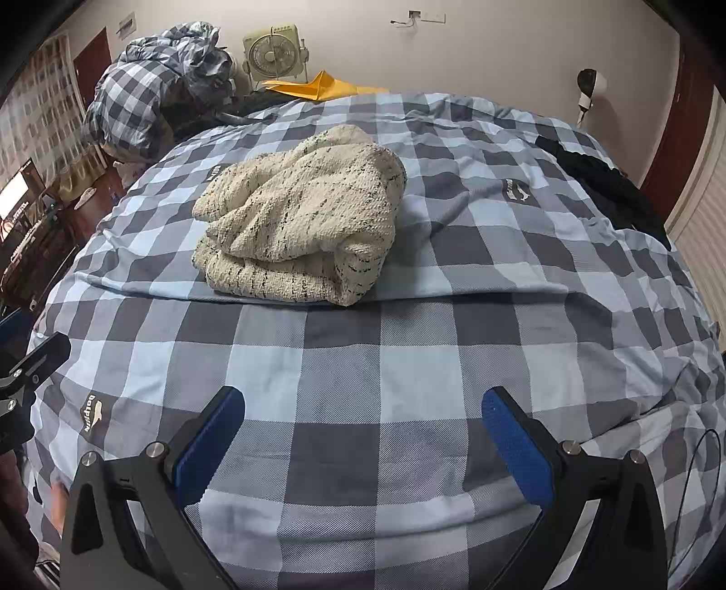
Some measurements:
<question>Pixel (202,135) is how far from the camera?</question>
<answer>Approximately 69.4 cm.</answer>
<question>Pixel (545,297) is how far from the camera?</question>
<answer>Approximately 28.8 cm.</answer>
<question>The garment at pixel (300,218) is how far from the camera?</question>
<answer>Approximately 23.7 cm.</answer>
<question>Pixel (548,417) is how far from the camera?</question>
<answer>Approximately 21.3 cm.</answer>
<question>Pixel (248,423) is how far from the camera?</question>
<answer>Approximately 22.3 cm.</answer>
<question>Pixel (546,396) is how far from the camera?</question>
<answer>Approximately 22.5 cm.</answer>
